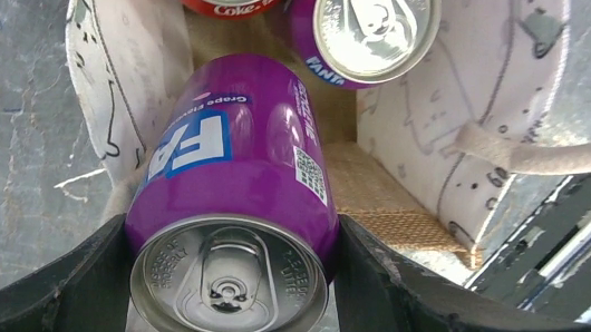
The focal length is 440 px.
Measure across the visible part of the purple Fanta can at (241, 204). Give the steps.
Physical size ≈ 5.6 cm
Edges: (133, 204), (332, 204)
Size in the image = 332 - 133 = 199 px
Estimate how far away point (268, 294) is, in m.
0.12
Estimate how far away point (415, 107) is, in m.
0.23
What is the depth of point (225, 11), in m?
0.18
